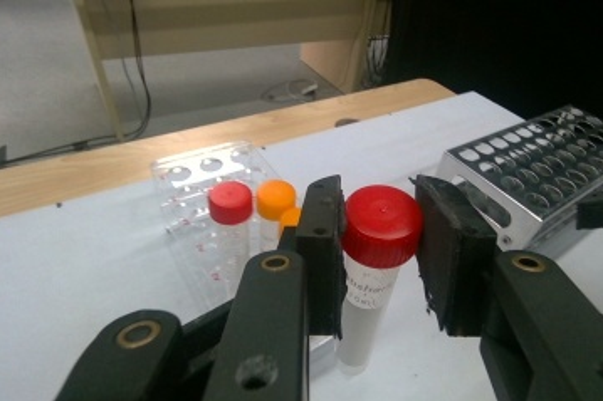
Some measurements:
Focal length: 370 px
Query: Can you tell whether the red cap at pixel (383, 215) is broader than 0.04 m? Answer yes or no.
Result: no
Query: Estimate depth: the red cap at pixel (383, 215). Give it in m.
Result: about 0.101 m
